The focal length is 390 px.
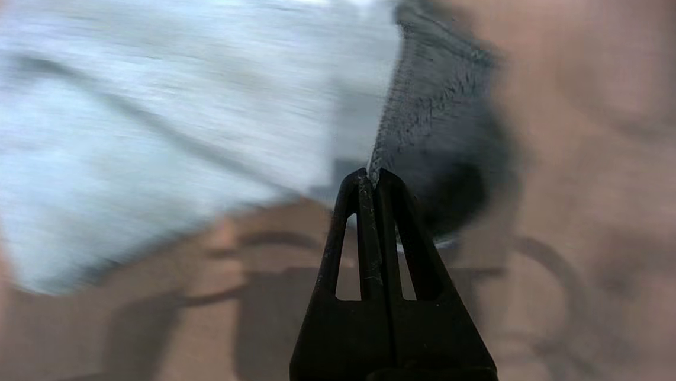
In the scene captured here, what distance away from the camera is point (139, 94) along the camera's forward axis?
0.176m

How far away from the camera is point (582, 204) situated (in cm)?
17.9

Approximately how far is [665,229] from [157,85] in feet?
0.805

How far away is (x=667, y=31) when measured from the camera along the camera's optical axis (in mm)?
158

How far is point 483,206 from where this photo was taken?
184mm

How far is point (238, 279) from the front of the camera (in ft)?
0.691

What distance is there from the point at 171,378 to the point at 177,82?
176mm

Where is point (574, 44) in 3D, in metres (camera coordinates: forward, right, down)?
(0.162, 0.099, -0.061)

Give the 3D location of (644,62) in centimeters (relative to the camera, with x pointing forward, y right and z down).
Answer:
(16.0, 12.7, -5.3)

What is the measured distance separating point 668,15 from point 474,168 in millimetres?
96

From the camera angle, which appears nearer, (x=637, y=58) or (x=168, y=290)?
(x=637, y=58)

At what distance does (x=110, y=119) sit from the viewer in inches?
7.08

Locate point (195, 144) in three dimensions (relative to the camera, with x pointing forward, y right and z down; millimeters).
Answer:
(184, -68, -22)

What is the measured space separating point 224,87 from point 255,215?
0.064m

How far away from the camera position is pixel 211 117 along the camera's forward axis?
180 millimetres

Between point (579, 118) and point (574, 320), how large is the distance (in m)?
0.106

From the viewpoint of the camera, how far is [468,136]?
17.1 cm

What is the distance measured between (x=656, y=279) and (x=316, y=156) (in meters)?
0.179

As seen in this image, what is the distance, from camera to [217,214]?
19.7 centimetres
